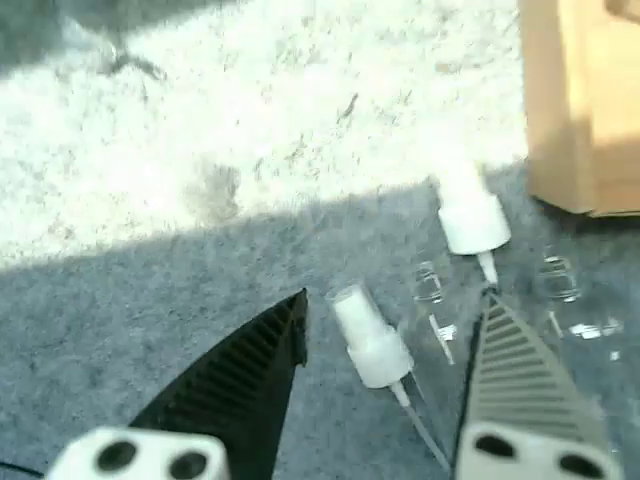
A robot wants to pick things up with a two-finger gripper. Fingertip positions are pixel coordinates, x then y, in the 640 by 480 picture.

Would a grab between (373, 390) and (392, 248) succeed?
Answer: No

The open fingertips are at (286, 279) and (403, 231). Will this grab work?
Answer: No

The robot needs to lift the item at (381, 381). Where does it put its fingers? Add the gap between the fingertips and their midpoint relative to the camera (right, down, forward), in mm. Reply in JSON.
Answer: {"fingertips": [[323, 347], [416, 308]], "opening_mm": 44, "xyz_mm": [22, 38, 197]}

